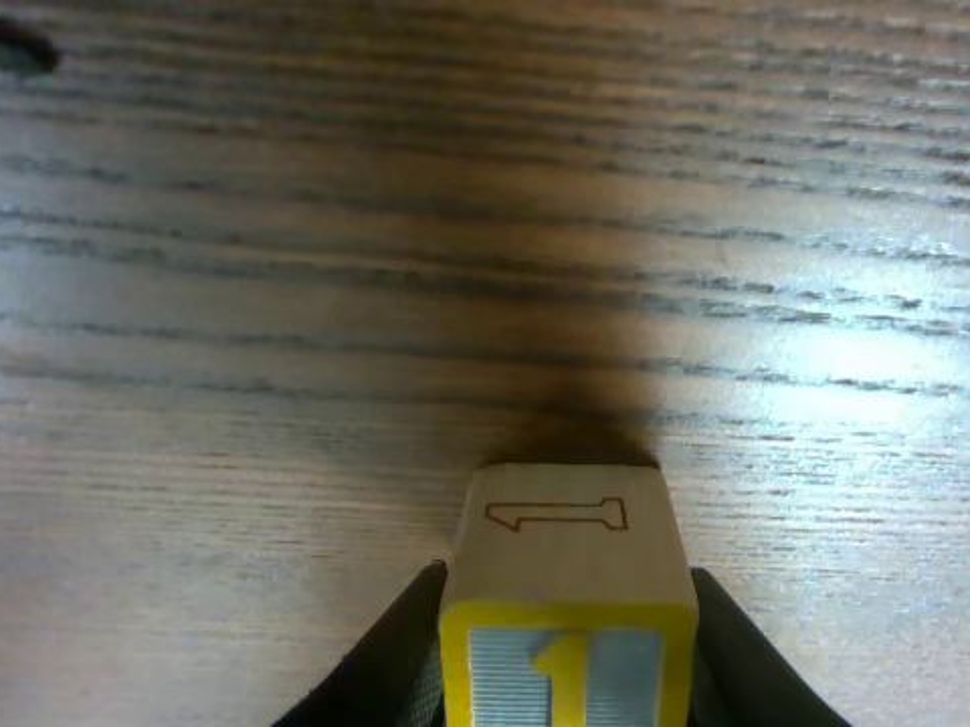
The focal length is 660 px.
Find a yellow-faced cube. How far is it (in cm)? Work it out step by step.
Location: (566, 608)
Opposite edges: (445, 595), (694, 595)
Span in pixels = 694 - 445 = 249 px
True span ~ 2.8 cm
Depth = focal length * true span / span in pixels = 660 * 2.8 / 249 = 7.4 cm
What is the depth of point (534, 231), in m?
0.08
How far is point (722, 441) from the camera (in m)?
0.10
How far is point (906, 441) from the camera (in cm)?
9.9
